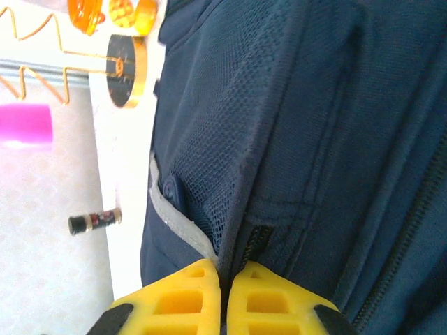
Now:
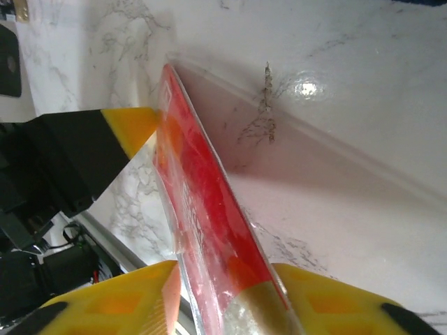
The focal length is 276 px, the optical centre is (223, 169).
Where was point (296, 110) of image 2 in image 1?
out of view
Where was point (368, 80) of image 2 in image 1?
out of view
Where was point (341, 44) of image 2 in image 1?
out of view
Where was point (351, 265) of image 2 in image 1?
out of view
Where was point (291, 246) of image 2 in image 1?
out of view
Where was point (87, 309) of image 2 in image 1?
on the gripper
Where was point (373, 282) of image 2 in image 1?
out of view
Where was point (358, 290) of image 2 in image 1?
on the gripper
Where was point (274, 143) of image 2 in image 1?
out of view
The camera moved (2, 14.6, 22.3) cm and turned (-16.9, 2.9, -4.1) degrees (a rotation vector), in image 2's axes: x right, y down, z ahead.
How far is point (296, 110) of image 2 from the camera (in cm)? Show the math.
In image 1: out of view, so can't triangulate
Depth ~ 11.5 cm
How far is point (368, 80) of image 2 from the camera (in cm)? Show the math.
In image 1: out of view, so can't triangulate
Depth ~ 9.2 cm
